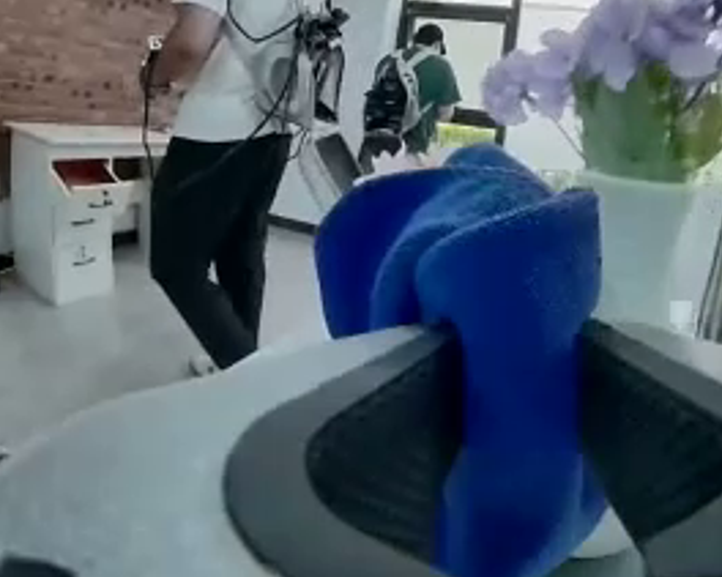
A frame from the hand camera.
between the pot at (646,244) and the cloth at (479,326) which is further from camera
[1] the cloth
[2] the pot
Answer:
2
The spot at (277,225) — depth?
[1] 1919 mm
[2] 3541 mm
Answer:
2
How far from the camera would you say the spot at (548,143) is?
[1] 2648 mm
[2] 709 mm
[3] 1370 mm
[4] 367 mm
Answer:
1
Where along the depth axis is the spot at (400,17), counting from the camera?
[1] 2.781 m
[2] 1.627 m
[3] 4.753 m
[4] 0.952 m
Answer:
1
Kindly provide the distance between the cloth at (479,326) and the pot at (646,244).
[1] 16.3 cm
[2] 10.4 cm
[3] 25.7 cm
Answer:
2
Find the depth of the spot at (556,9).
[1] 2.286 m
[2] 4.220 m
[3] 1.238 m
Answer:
1
